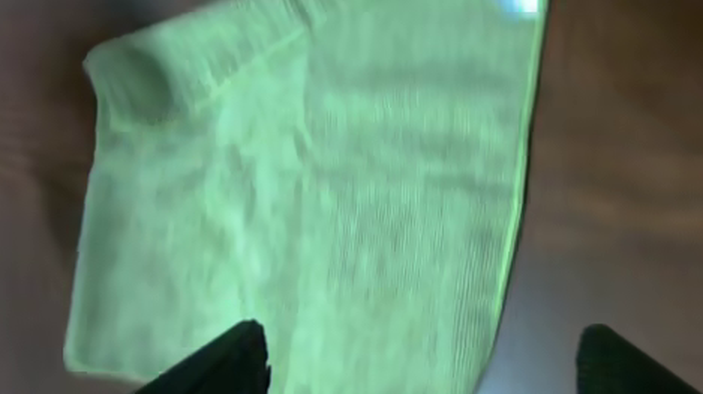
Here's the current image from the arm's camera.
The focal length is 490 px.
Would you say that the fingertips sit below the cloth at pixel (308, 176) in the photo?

Yes.

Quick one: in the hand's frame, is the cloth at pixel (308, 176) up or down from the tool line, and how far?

0.043 meters down.

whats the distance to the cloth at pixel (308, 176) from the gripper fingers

0.204 meters.

